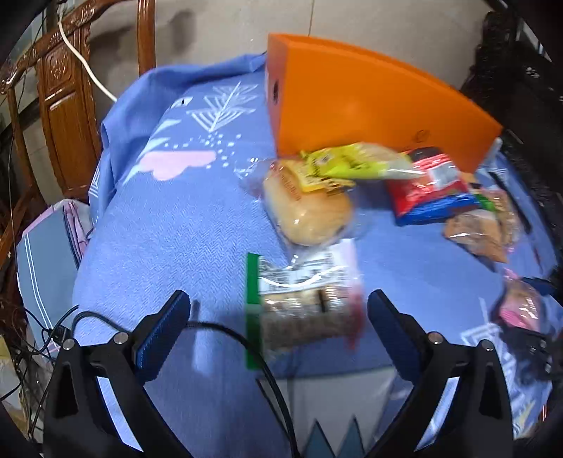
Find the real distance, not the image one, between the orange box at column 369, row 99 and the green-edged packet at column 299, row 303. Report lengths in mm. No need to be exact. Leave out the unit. 175
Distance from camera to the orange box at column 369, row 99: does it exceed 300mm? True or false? False
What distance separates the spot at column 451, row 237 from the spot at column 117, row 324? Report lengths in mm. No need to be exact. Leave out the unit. 298
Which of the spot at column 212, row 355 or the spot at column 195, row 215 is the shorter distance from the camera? spot at column 212, row 355
